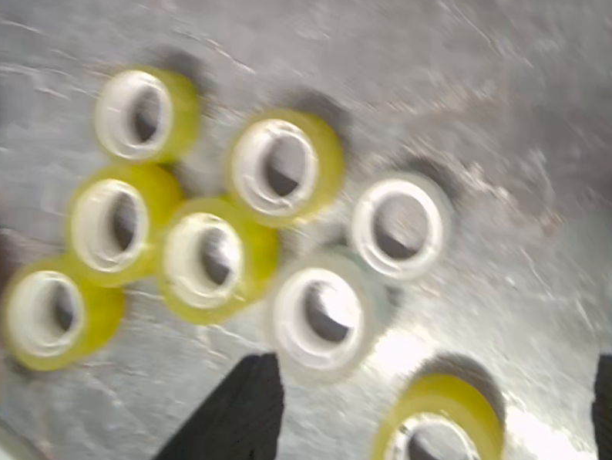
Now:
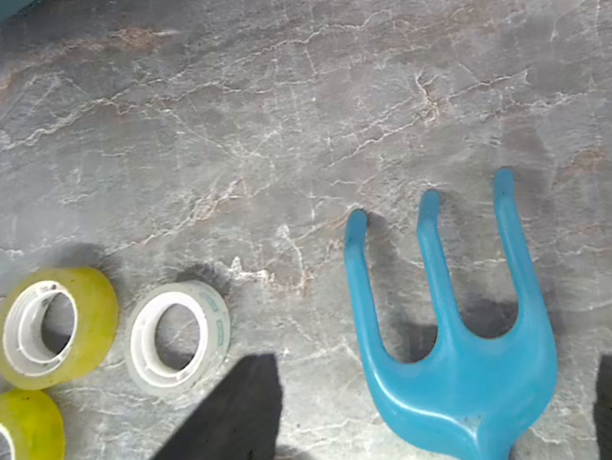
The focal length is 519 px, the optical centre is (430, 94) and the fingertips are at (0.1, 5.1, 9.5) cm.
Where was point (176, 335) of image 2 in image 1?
[399, 221]
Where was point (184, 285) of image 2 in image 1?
[422, 180]
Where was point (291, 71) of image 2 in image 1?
out of view
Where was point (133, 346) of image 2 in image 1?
[358, 219]
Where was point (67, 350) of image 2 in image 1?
[294, 199]
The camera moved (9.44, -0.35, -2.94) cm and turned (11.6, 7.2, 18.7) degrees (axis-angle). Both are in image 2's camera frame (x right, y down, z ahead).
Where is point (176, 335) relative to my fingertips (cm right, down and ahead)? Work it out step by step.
Match in image 1: (399, 221)
Lens distortion: small
Corrected for the turn = (399, 221) rotated by (-11.6, -7.2, -18.7) degrees = (393, 355)
Shift in x = 393 - 176 = 217 px
Pixels from centre = 393 - 430 = -37 px
Depth = (focal length × move right - pixels from centre × move ahead) / shift = (519 × 9.44 - (-37) × (-2.94)) / 217 = (4899.36 - 108.78) / 217 = 4790.58 / 217 = 22.1 cm
Right of the camera ≈ -10.8 cm
Down from the camera ≈ 9.6 cm
From the fingertips = (right, down, depth) - fingertips = (-10.8, 9.6, 22.1) - (0.1, 5.1, 9.5) = (-10.9, 4.5, 12.6) cm
Is that point where the fingertips would close? no
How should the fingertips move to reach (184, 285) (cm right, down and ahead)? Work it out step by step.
Match in image 1: (422, 180)
Lens distortion: small
Corrected for the turn = (422, 180) rotated by (-11.6, -7.2, -18.7) degrees = (403, 301)
Shift in x = 403 - 184 = 219 px
Pixels from centre = 403 - 430 = -27 px
Depth = (focal length × move right - pixels from centre × move ahead) / shift = (519 × 9.44 - (-27) × (-2.94)) / 219 = (4899.36 - 79.38) / 219 = 4819.98 / 219 = 22.0 cm
Right of the camera ≈ -10.4 cm
Down from the camera ≈ 7.5 cm
From the fingertips = (right, down, depth) - fingertips = (-10.4, 7.5, 22.0) - (0.1, 5.1, 9.5) = (-10.5, 2.4, 12.5) cm
Is that point where the fingertips would close? no
